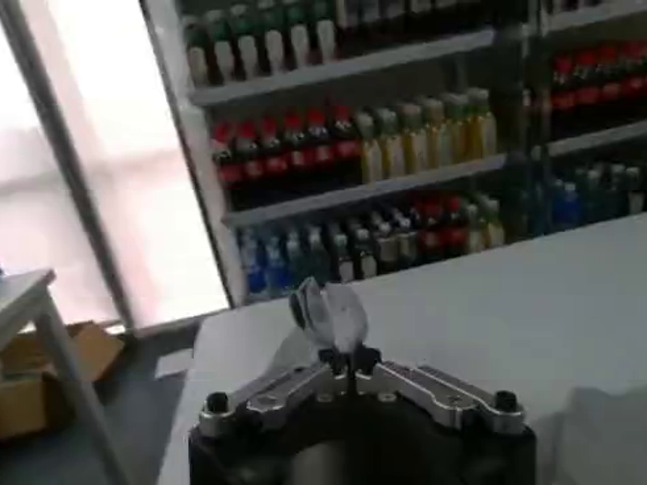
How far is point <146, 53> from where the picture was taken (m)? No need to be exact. 1.7 m
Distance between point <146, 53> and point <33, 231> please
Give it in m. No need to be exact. 0.9 m
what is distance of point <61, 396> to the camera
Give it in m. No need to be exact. 1.6 m
